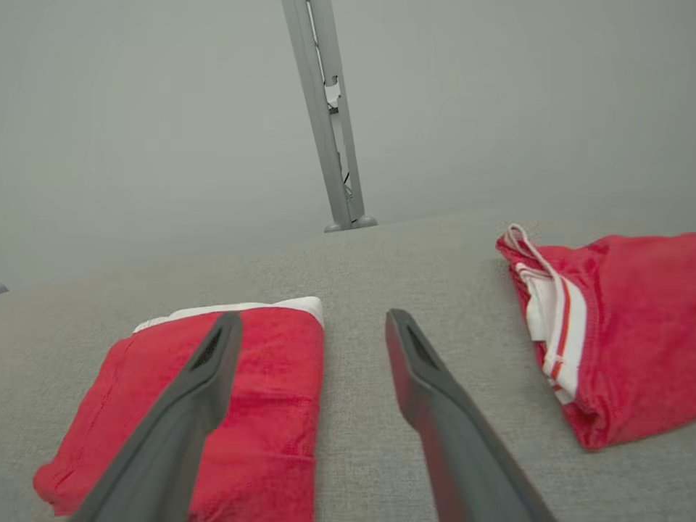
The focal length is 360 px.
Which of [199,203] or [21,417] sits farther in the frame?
[199,203]

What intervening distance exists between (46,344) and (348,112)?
54.7 cm

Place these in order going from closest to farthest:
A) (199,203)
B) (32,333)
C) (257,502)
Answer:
(257,502), (32,333), (199,203)

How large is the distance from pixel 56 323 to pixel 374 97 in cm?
56.7

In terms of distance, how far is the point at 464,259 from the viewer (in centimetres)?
34.4

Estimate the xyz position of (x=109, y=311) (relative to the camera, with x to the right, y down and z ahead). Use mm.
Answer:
(-273, 58, 378)

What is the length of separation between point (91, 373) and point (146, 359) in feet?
0.386

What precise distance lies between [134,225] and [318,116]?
1.533ft

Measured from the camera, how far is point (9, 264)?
79.4 centimetres

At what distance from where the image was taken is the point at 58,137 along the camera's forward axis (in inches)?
24.35

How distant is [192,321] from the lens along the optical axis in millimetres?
250

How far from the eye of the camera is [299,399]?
0.204 m

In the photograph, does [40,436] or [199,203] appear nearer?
[40,436]

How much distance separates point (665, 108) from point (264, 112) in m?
0.649

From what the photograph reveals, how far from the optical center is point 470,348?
0.259 meters

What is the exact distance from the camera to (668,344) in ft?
0.714

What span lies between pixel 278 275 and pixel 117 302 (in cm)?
20.3

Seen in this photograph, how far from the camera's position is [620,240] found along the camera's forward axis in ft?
0.965

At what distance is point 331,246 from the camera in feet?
1.336

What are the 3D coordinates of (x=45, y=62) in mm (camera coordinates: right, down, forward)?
(-524, -346, 543)

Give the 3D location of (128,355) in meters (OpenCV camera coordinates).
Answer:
(-0.156, 0.068, 0.237)

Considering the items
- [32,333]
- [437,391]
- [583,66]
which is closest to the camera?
[437,391]
